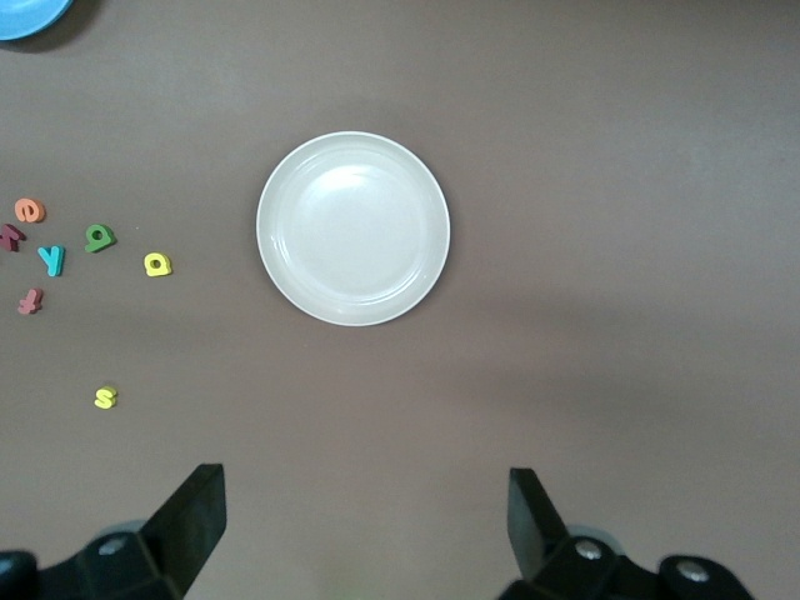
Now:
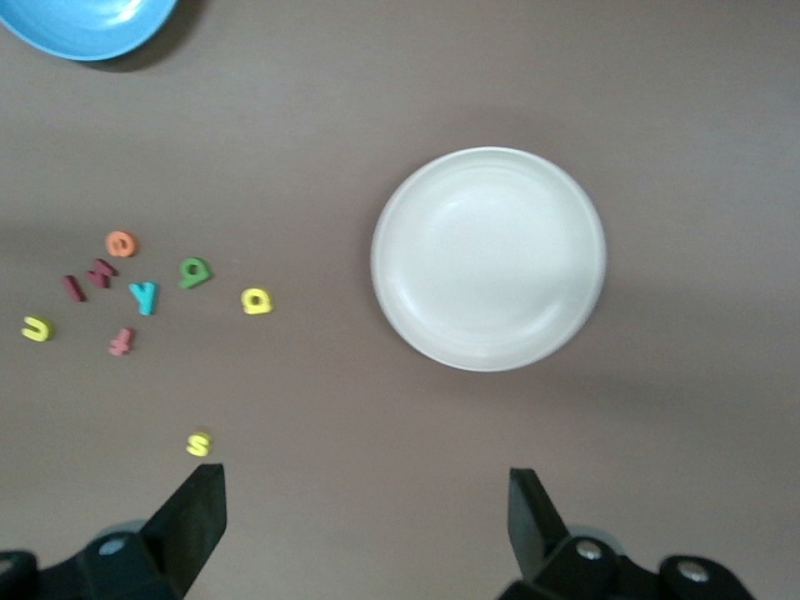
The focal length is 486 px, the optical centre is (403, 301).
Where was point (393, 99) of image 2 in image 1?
[274, 88]
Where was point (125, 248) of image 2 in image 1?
[32, 214]
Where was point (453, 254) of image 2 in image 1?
[328, 224]
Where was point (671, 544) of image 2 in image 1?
hidden
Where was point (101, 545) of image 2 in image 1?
on the gripper
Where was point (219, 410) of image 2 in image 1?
[124, 365]
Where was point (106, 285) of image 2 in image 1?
[15, 249]
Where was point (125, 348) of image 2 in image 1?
[33, 307]
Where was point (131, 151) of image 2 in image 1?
[38, 126]
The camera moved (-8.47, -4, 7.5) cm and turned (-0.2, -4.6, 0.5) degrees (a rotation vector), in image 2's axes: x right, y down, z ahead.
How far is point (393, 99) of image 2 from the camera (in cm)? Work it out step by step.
Same point in image 1: (274, 88)
Lens distortion: small
Without the rotation = (274, 88) rotated by (0.2, 4.6, -0.5) degrees = (313, 91)
Shift in x = 313 - 393 = -80 px
Pixels from centre = 313 - 403 = -90 px
Depth = (focal length * move right - pixels from centre * move ahead) / shift = (486 * (-8.47) - (-90) * 7.5) / (-80) = (-4116.42 - (-675)) / (-80) = -3441.42 / (-80) = 43.0 cm
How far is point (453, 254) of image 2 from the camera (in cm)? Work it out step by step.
Same point in image 1: (328, 224)
Lens distortion: small
Without the rotation = (328, 224) rotated by (0.2, 4.6, -0.5) degrees = (367, 223)
Shift in x = 367 - 453 = -86 px
Pixels from centre = 367 - 403 = -36 px
Depth = (focal length * move right - pixels from centre * move ahead) / shift = (486 * (-8.47) - (-36) * 7.5) / (-86) = (-4116.42 - (-270)) / (-86) = -3846.42 / (-86) = 44.7 cm
